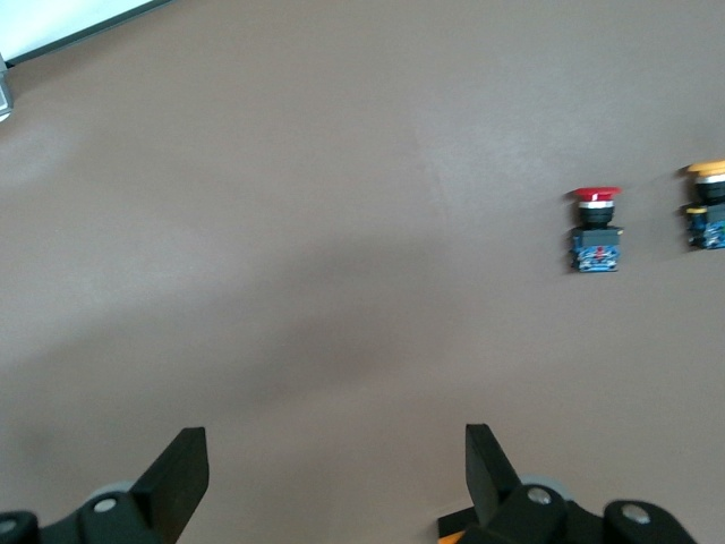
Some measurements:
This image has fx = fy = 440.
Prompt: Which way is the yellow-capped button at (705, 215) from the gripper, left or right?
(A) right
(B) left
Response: A

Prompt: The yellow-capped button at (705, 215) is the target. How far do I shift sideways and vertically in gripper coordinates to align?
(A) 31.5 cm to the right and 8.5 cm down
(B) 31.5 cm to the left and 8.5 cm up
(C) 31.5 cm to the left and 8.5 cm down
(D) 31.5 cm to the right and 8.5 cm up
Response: D

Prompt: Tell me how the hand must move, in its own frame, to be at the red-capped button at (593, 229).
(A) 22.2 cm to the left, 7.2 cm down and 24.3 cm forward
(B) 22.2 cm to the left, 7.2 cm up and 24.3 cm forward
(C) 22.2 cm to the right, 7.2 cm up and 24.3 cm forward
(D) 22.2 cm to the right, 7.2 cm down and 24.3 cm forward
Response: C

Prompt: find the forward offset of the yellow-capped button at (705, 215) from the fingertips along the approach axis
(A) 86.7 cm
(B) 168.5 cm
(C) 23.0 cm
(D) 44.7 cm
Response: C

